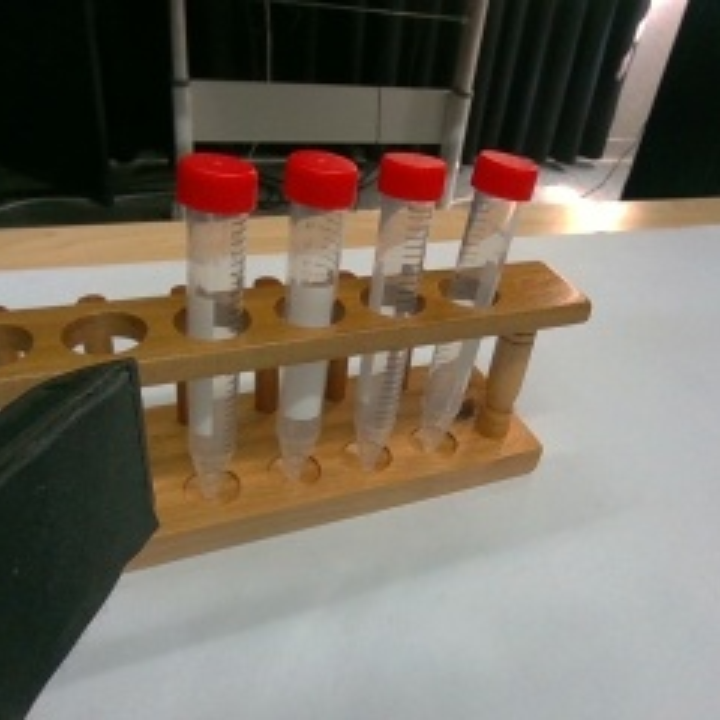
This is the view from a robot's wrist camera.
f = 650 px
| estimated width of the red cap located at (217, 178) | 20 mm. |
